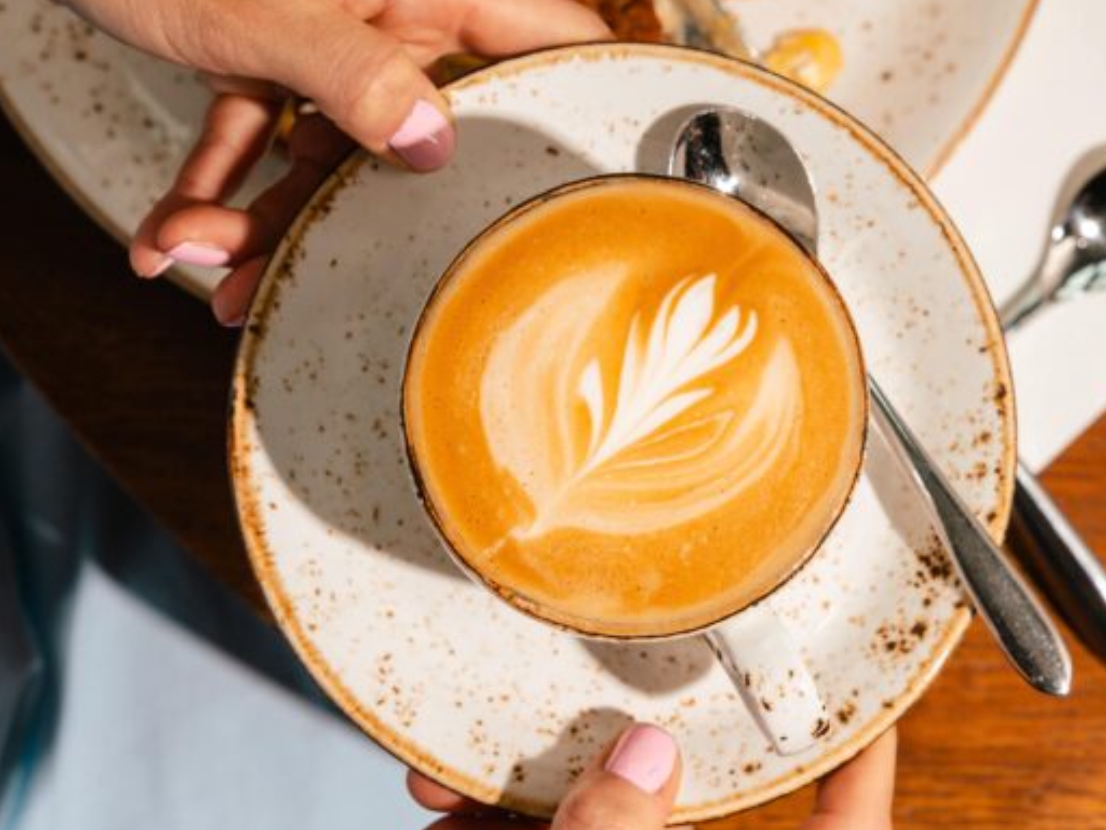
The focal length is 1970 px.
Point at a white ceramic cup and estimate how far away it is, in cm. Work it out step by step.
Position in the image: (729, 634)
Opposite edges: (467, 245), (821, 738)
Apparent size = √((821 - 467)² + (738 - 245)²) = 607 px
Physical size ≈ 12.1 cm
Depth = focal length × physical size / apparent size = 1970 × 12.1 / 607 = 39.3 cm
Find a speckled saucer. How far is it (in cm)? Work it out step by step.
Position in the image: (469, 636)
Opposite edges: (243, 517), (1007, 372)
Apparent size = √((1007 - 243)² + (517 - 372)²) = 778 px
Physical size ≈ 15.9 cm
Depth = focal length × physical size / apparent size = 1970 × 15.9 / 778 = 40.3 cm
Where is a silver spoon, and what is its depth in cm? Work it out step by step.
Position in the image: (968, 541)
Opposite edges: (709, 109), (1061, 692)
Apparent size = √((1061 - 709)² + (692 - 109)²) = 681 px
Physical size ≈ 14.0 cm
Depth = focal length × physical size / apparent size = 1970 × 14.0 / 681 = 40.5 cm
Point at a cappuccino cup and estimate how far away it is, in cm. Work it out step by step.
Position in the image: (644, 422)
Opposite edges: (530, 202), (808, 746)
Apparent size = √((808 - 530)² + (746 - 202)²) = 611 px
Physical size ≈ 12.0 cm
Depth = focal length × physical size / apparent size = 1970 × 12.0 / 611 = 38.7 cm
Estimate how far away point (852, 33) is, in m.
0.493
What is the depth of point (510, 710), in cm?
40.3
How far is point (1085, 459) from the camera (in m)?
0.474
